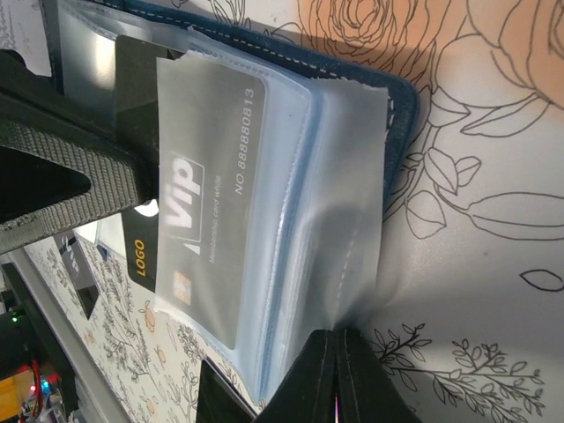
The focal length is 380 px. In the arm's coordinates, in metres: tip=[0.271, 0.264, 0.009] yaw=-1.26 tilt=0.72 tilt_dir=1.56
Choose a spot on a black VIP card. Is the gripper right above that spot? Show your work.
Black VIP card: at (136, 53)
Spot straight below the gripper: (348, 344)
Offset right in the picture ≈ -0.061 m
Offset up in the picture ≈ 0.076 m
Picture right, in the arm's axes = (cos(yaw), sin(yaw)) = (cos(-1.26), sin(-1.26)) = (0.306, -0.952)
Picture up, in the arm's axes = (-sin(yaw), cos(yaw)) = (0.952, 0.306)
Move = offset right × picture right + offset up × picture up = -0.061 × (0.306, -0.952) + 0.076 × (0.952, 0.306) = (0.054, 0.081) m
Goal = tip + move = (0.271, 0.264) + (0.054, 0.081) = (0.325, 0.345) m
Length of the move = √(0.054² + 0.081²) = 0.097 m
Lined up (within 0.02 m)? 0.097 ≥ 0.02, so no
